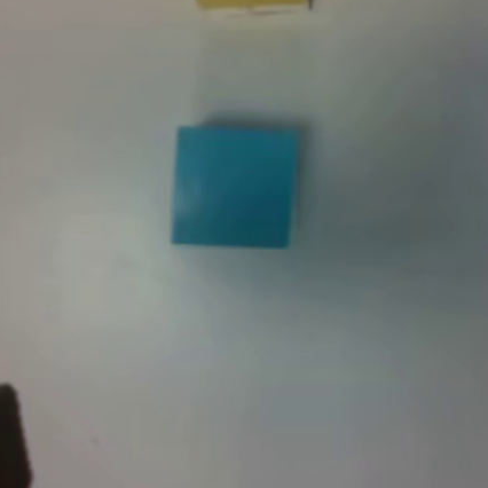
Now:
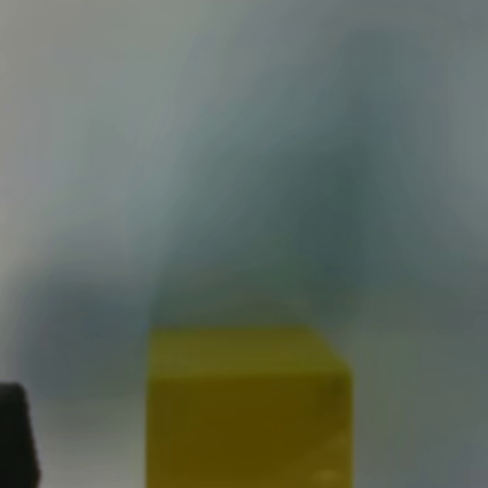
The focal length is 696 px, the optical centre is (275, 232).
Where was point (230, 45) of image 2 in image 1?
out of view
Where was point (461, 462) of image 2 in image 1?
[395, 0]
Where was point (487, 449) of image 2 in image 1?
out of view
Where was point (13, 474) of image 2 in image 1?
on the gripper
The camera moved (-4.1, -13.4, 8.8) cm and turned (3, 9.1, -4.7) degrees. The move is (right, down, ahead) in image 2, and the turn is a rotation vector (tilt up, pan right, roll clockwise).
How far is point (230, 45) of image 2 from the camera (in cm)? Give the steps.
Match in image 1: out of view, so can't triangulate
Estimated depth: about 17.6 cm
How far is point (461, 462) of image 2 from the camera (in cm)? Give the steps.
Match in image 1: (395, 0)
Lens distortion: small
With the camera's turn undone = (395, 0) rotated by (-3, -9.1, 4.7) degrees = (299, 49)
Parallax in y = 49 - 462 = -413 px
Pixels from centre = 49 - 232 = -183 px
Depth = (focal length * move down - pixels from centre * move ahead) / parallax = (696 * (-13.4) - (-183) * 8.8) / (-413) = (-9326.4 - (-1610.4)) / (-413) = -7716 / (-413) = 18.7 cm
